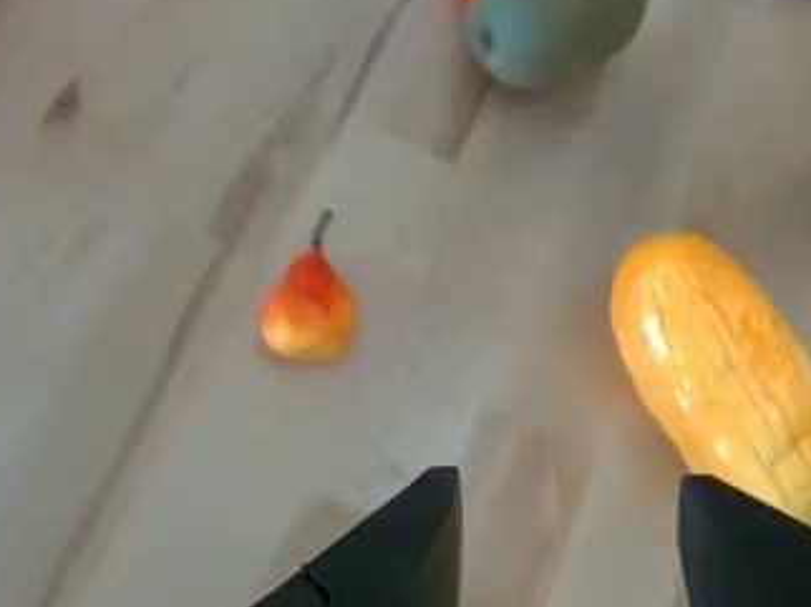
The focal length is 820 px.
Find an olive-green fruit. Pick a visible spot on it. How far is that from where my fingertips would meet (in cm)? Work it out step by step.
Where the fingertips would meet: at (574, 505), depth ≈ 11.0 cm
Olive-green fruit: at (562, 8), depth ≈ 27.7 cm
Forward = object depth - fingertip depth = 27.7 - 11.0 = 16.7 cm
Right of the fingertips ≈ 1.2 cm
Down from the fingertips ≈ -14.0 cm
Distance = sqrt(forward^2 + right^2 + down^2) = sqrt(16.7^2 + 1.2^2 + (-14.0)^2) = 21.8 cm
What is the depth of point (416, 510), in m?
0.09
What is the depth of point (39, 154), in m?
0.27
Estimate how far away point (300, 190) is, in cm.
28.5
